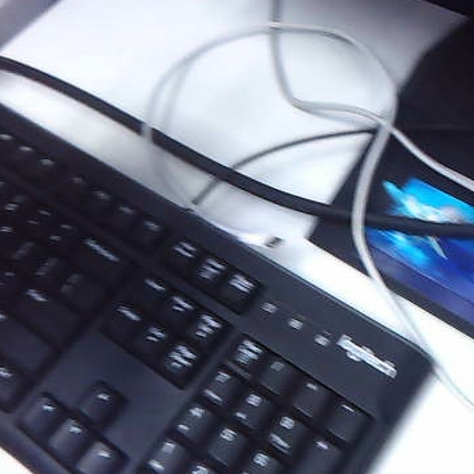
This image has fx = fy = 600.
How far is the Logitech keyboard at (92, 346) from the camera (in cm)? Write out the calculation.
Actual size ≈ 15.0 cm
Edges: (21, 462), (177, 208)
Size in pixels = √((177 − 21)² + (462 − 208)²) = 298 px
Distance from the camera = focal length × actual size ÷ size in pixels = 600 × 15.0 ÷ 298 = 30.2 cm
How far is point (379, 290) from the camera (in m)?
0.318
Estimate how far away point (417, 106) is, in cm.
36.4
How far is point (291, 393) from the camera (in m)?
0.279
